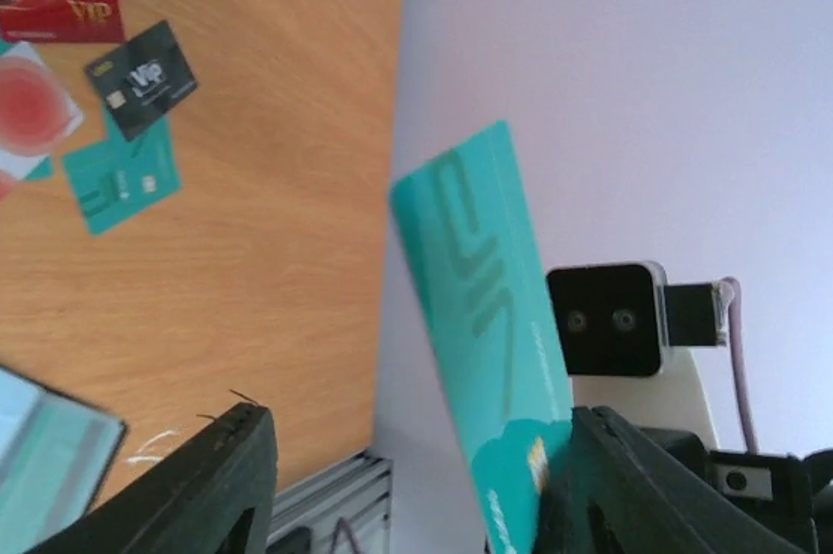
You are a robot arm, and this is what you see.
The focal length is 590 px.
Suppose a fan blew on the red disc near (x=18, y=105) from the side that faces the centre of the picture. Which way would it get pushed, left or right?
left
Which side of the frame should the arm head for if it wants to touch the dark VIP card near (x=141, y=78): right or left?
left
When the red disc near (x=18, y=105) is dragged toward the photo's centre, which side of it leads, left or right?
right
